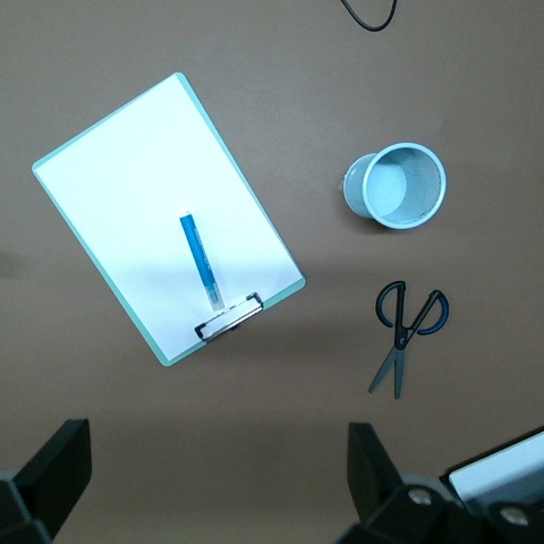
Decreasing the gripper's distance from the blue marker at (187, 221) requires a lateral move to the left.
The correct sideways move for the gripper to line up with the white clipboard at (154, 163) is to the left.
